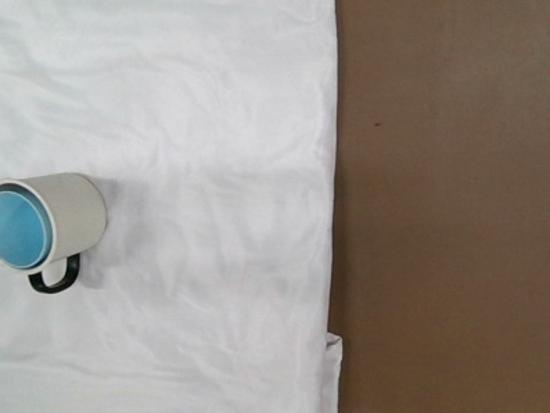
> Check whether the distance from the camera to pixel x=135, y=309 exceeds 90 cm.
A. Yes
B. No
B
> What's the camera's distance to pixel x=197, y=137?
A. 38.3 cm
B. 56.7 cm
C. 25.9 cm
B
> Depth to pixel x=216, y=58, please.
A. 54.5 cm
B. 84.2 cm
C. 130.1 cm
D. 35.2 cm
A
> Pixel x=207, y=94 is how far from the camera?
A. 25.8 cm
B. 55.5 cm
B
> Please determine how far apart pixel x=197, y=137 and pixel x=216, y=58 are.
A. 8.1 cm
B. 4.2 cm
A
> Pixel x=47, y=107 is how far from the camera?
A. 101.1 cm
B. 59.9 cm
B
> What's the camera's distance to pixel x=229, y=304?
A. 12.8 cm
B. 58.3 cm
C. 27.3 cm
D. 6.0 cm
B
